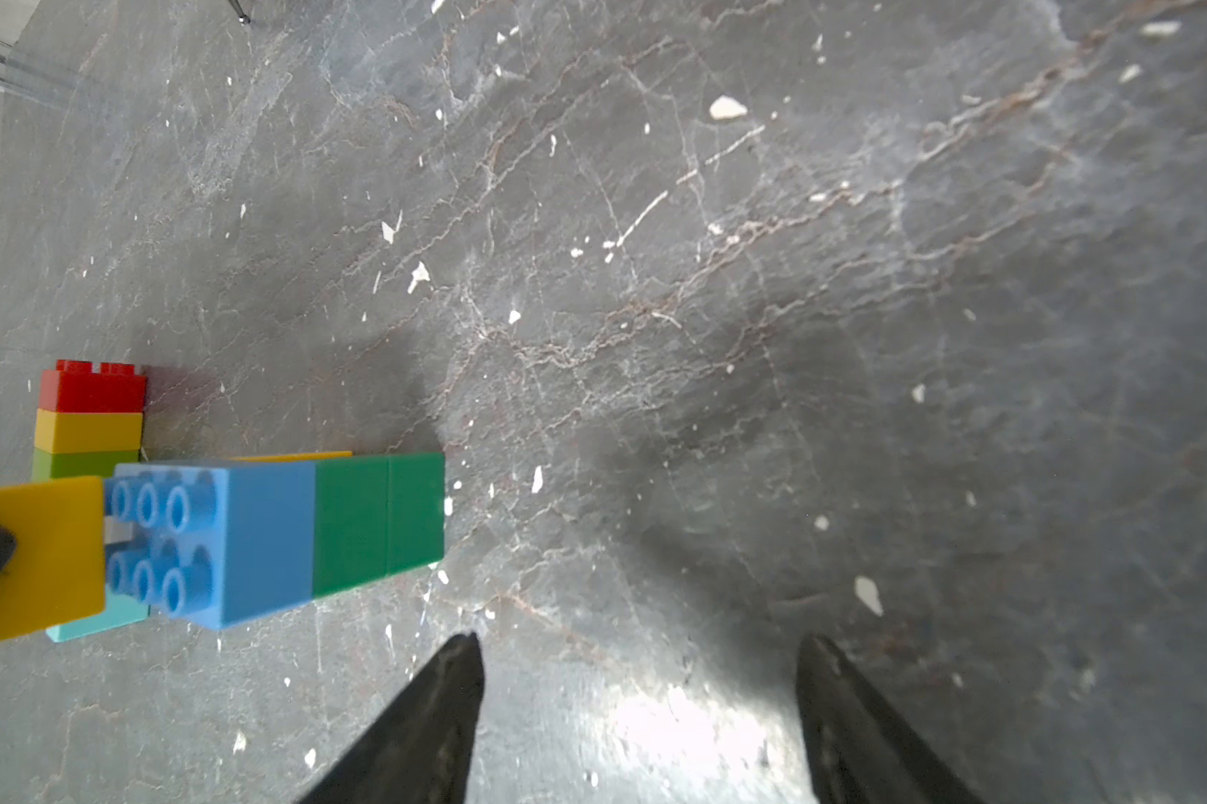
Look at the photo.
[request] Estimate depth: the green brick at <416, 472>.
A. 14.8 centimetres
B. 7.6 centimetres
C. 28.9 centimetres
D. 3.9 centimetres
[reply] A. 14.8 centimetres
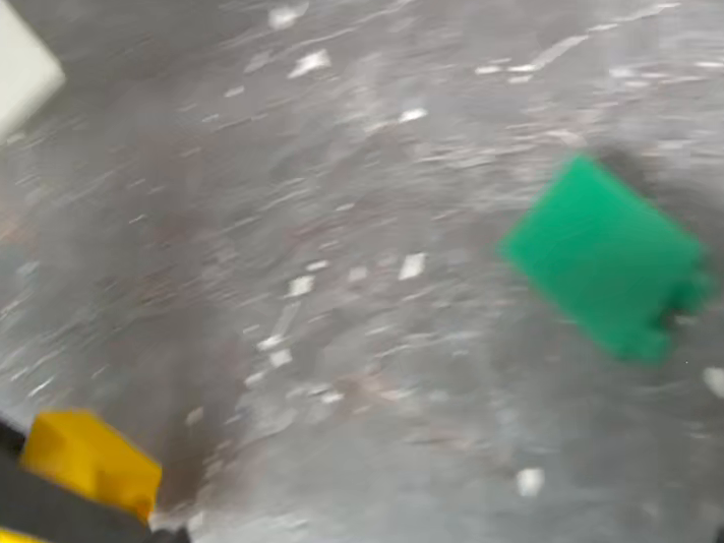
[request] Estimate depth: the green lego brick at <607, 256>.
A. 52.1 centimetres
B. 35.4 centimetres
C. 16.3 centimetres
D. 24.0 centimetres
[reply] C. 16.3 centimetres
